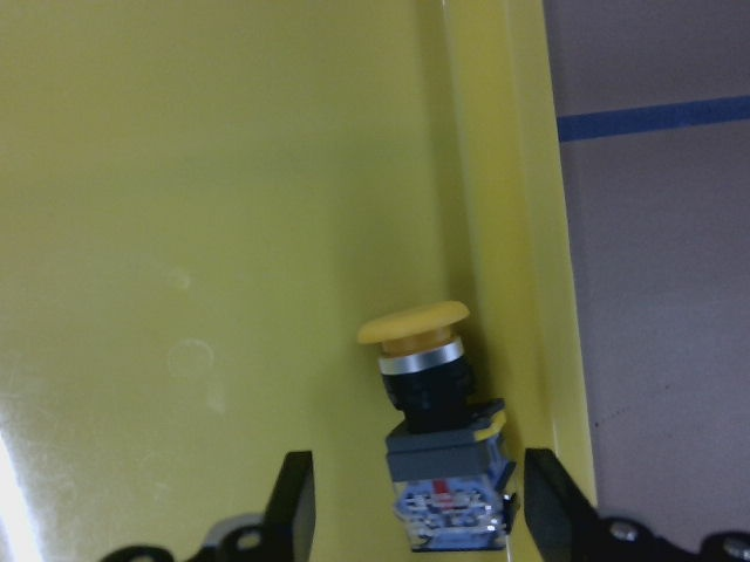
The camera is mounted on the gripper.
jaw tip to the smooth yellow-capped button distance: 5 cm
